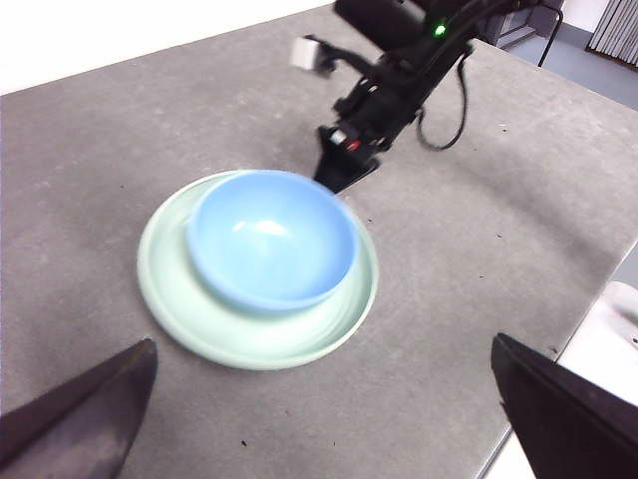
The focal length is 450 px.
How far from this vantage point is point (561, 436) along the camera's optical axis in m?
0.091

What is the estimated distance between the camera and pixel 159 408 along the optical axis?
382mm

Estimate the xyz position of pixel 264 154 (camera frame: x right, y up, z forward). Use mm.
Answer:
(-87, 121, 637)

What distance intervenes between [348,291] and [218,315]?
0.125 m

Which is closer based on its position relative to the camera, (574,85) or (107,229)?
(107,229)

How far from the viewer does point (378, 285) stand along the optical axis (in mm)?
498

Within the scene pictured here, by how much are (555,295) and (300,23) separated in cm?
73.9

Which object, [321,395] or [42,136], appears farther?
[42,136]

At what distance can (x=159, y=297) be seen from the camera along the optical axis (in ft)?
1.246

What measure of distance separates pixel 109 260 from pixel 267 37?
0.591 metres

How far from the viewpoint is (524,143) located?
2.397 ft

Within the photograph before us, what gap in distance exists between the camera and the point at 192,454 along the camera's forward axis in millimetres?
361

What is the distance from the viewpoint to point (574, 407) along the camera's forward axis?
3.37 inches

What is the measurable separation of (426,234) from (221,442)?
0.333 metres

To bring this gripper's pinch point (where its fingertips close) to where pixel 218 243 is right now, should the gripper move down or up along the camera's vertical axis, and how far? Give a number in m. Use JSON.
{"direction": "up", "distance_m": 0.026}

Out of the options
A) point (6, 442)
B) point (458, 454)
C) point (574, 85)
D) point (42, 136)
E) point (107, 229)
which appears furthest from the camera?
point (574, 85)

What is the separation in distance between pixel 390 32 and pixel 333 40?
0.525 meters

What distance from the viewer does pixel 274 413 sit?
0.389m

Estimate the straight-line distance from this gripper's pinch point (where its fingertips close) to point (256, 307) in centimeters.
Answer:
26.3

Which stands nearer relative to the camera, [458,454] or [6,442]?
[6,442]

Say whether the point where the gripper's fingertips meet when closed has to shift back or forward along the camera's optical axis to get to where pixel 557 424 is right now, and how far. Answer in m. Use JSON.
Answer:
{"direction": "back", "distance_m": 0.032}

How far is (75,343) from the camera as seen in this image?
41.4 centimetres

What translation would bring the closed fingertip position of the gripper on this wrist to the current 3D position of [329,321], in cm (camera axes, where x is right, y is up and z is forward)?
(0.2, -4.6, 29.4)

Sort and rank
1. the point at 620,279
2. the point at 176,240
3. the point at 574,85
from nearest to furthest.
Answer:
the point at 176,240 < the point at 620,279 < the point at 574,85

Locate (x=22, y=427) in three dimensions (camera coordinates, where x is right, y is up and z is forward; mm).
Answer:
(-53, -33, 79)

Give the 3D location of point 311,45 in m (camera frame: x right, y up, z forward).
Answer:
(-0.016, 0.209, 0.487)

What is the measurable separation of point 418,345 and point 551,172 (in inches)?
15.63
